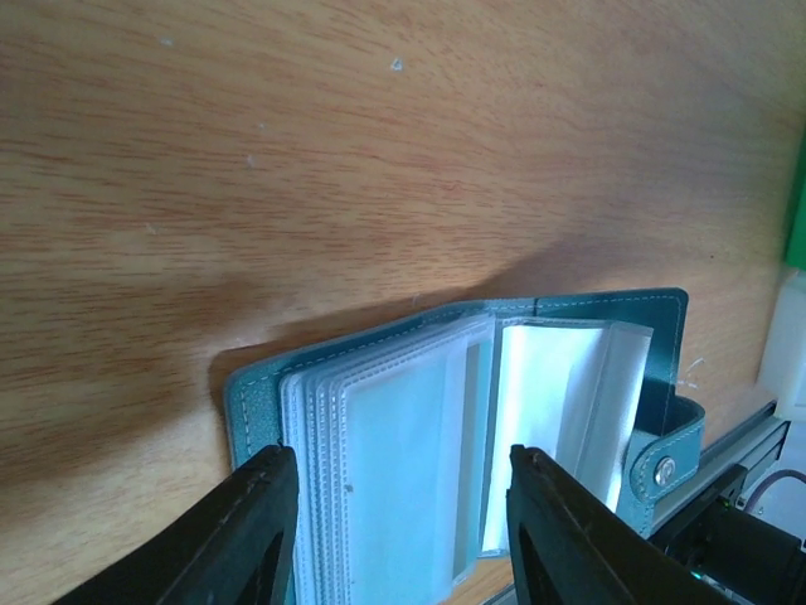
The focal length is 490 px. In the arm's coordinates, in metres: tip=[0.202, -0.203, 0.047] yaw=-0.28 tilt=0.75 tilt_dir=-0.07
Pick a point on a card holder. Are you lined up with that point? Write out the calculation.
Card holder: at (455, 368)
Where the gripper would land, going straight down: (332, 423)
Error right in the image ~ 0.039 m
Error up in the image ~ 0.002 m
Image right, in the arm's axes = (cos(yaw), sin(yaw)) = (cos(-0.28), sin(-0.28)) = (0.961, -0.276)
Image up, in the arm's axes = (-sin(yaw), cos(yaw)) = (0.276, 0.961)
Move = error right * image right + error up * image up = 0.039 * (0.961, -0.276) + 0.002 * (0.276, 0.961) = (0.038, -0.009) m
Goal = tip + move = (0.202, -0.203) + (0.038, -0.009) = (0.240, -0.212) m
Length of the move = sqrt(0.038**2 + (-0.009)**2) = 0.039 m
Lined up (within 0.02 m)? 0.039 >= 0.02, so no
